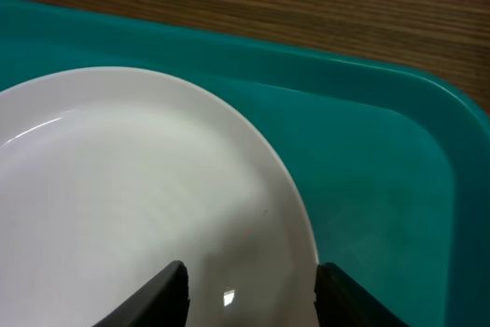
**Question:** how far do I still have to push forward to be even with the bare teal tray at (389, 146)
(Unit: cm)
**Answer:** 5.9 cm

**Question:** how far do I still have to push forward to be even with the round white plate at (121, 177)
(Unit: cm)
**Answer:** 5.2 cm

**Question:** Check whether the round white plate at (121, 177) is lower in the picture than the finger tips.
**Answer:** no

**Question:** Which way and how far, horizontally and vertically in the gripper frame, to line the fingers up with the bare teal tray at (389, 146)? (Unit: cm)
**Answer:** right 6.3 cm, up 2.2 cm

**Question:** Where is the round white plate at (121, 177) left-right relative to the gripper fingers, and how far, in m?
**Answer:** left 0.060 m

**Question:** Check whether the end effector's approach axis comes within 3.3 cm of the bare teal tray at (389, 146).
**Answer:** no

